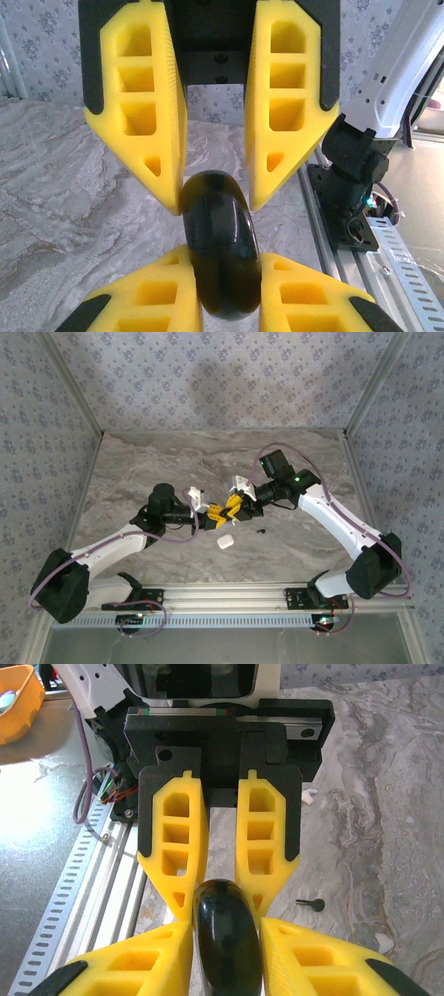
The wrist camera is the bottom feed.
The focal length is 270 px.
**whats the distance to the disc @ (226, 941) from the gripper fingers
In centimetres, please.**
1.6 centimetres

